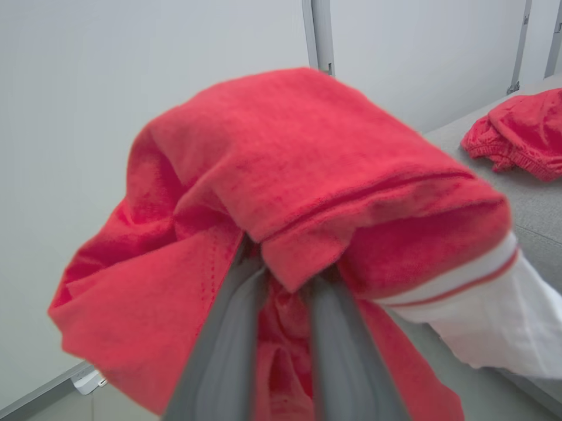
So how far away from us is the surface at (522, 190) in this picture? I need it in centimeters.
37 cm
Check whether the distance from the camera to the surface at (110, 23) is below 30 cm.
No
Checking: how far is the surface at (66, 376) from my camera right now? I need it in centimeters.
62 cm
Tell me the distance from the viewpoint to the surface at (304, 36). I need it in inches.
25 in
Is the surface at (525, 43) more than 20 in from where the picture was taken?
Yes
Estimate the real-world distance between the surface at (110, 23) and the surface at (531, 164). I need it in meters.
0.65 m
